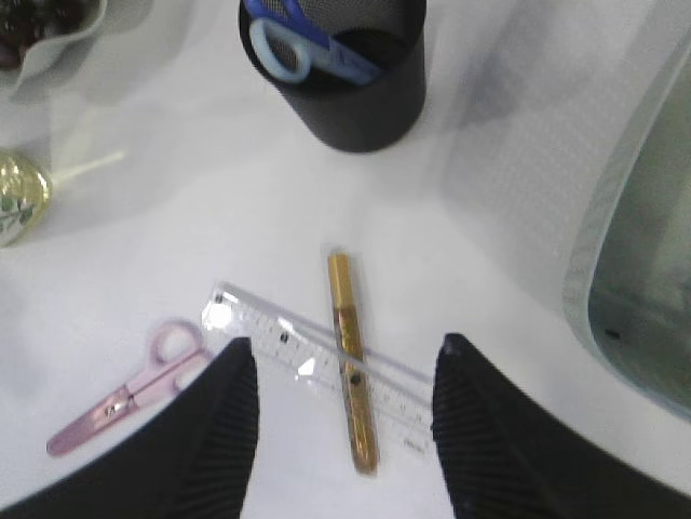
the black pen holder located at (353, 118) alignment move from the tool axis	right 0.3 inches / up 0.8 inches
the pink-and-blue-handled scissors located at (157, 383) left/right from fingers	left 4.4 inches
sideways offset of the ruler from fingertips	left 1.2 inches
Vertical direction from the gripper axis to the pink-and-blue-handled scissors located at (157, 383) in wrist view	down
